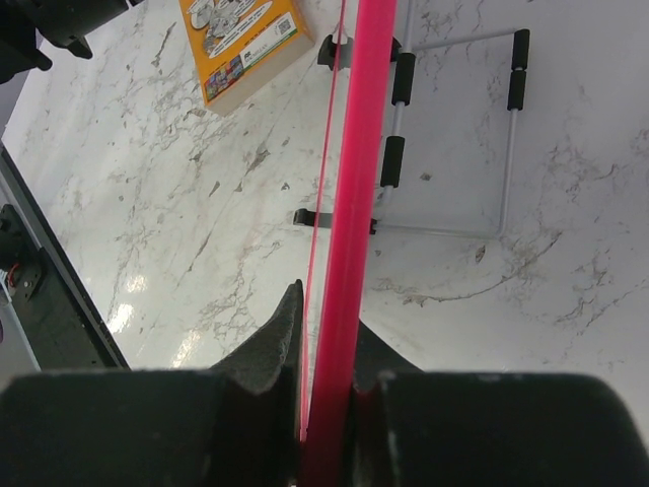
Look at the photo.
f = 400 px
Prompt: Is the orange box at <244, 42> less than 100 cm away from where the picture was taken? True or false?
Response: True

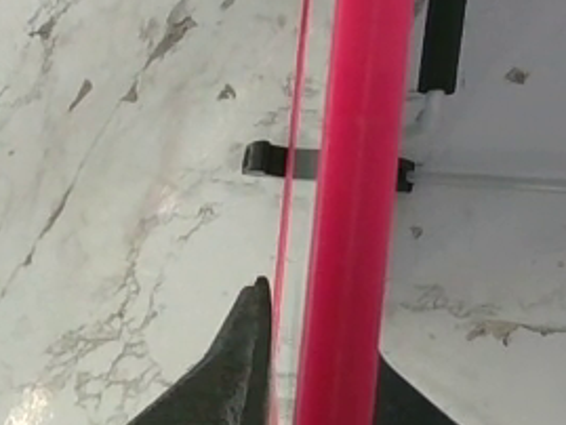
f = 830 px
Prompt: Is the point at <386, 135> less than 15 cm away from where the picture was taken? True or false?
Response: True

